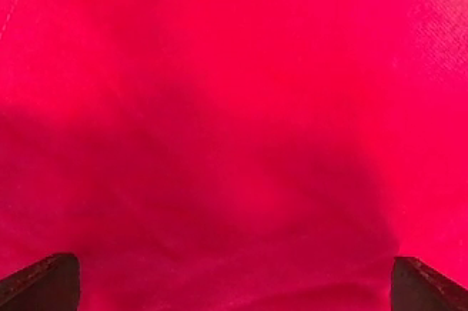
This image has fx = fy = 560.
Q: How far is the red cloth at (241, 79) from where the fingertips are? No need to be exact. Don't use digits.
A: five centimetres
